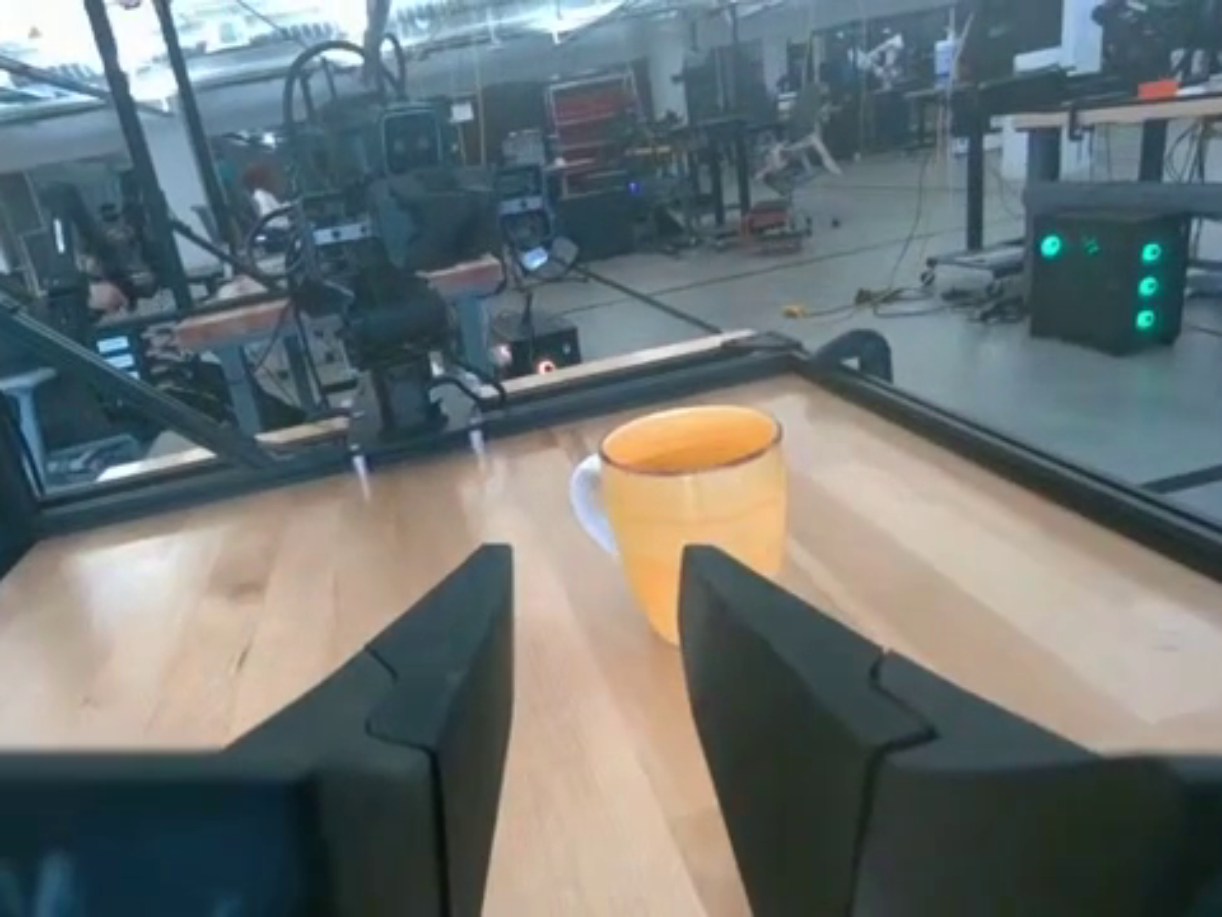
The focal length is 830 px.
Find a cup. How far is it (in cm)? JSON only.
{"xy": [683, 482], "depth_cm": 36.4}
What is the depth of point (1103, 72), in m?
3.254
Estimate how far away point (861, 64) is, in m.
4.579
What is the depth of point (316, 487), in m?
0.732
